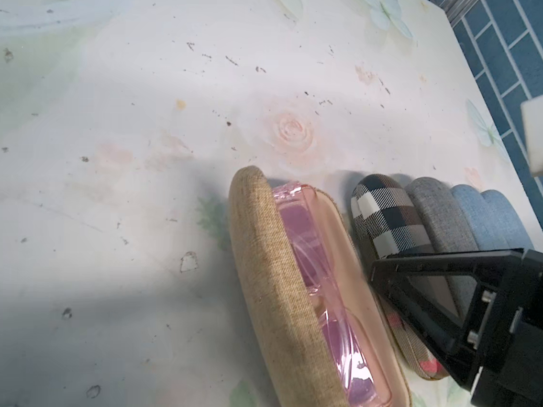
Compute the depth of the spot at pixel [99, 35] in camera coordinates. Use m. 0.239
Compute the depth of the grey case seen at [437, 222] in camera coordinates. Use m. 0.261
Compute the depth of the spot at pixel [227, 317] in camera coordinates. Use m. 0.190
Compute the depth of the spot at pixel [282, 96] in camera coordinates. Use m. 0.294
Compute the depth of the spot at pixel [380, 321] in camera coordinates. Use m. 0.177
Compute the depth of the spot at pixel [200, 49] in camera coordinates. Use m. 0.273
